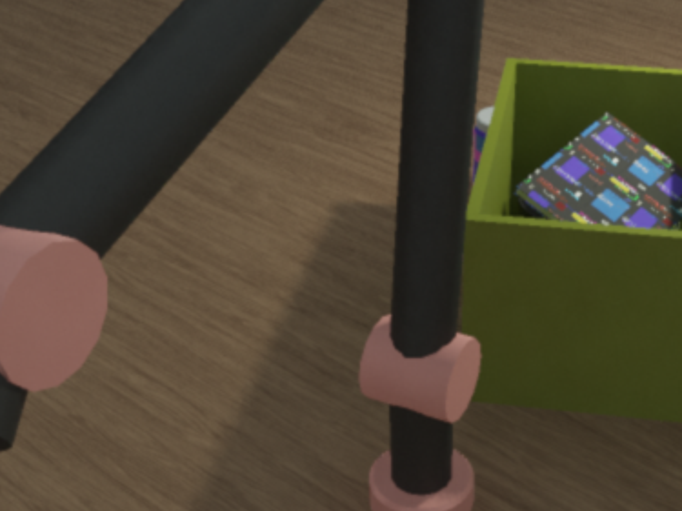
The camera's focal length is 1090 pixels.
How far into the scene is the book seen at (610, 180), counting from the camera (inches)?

Approximately 45.5 inches

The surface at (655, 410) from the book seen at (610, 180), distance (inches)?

Approximately 10.0 inches

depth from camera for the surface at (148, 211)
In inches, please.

Approximately 58.9 inches

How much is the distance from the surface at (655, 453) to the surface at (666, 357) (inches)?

Approximately 3.8 inches

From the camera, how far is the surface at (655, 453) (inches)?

Approximately 41.1 inches

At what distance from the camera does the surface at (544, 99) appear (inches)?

Approximately 52.9 inches

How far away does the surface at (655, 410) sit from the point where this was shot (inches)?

Approximately 42.5 inches

